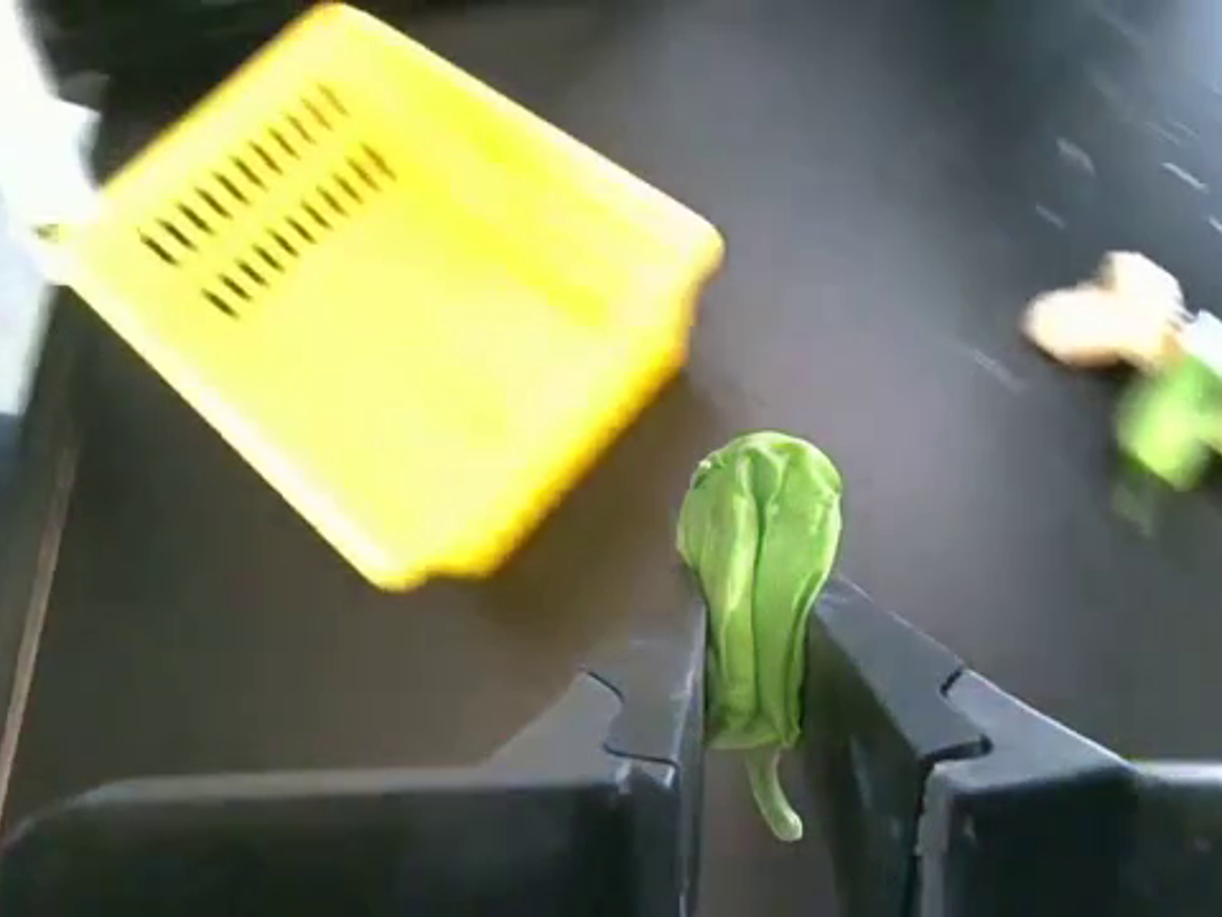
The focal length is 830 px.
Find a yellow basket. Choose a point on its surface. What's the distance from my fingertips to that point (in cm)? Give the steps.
Where the fingertips would meet: pixel (766, 601), depth ≈ 10.9 cm
Yellow basket: pixel (375, 322), depth ≈ 26.3 cm
Ahead = object depth - fingertip depth = 26.3 - 10.9 = 15.4 cm
Right of the fingertips ≈ -11.0 cm
Down from the fingertips ≈ -6.2 cm
Distance = sqrt(ahead^2 + right^2 + down^2) = sqrt(15.4^2 + (-11.0)^2 + (-6.2)^2) = 19.9 cm
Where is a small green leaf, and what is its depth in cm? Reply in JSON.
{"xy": [757, 592], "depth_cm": 9.7}
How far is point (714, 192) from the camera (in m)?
0.269
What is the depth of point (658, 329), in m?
0.208
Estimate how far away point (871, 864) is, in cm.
7.4
